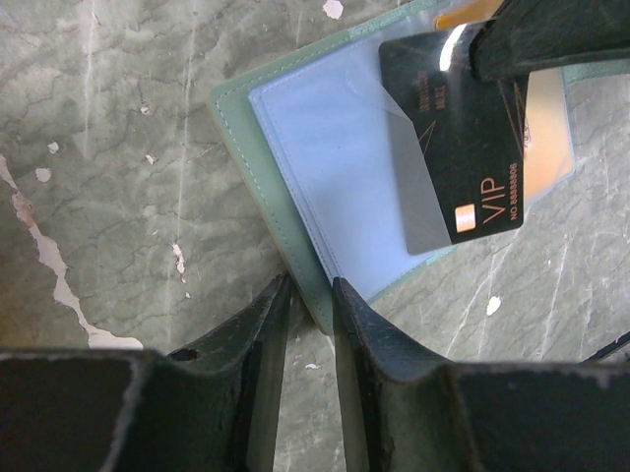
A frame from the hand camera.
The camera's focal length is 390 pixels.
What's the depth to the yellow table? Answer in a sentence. This photo doesn't show any yellow table.
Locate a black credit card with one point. x=463, y=147
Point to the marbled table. x=118, y=147
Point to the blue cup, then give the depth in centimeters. I don't see a blue cup.
